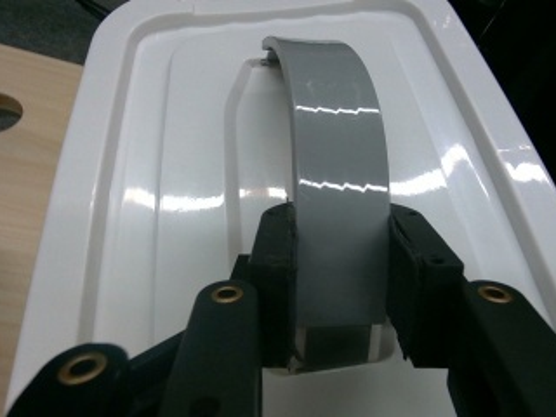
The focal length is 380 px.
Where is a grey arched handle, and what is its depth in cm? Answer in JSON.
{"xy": [337, 157], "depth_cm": 9.4}
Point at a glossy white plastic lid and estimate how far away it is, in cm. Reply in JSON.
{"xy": [153, 198], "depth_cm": 16.8}
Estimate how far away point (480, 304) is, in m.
0.066
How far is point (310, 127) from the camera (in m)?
0.096
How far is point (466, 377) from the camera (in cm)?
7.0
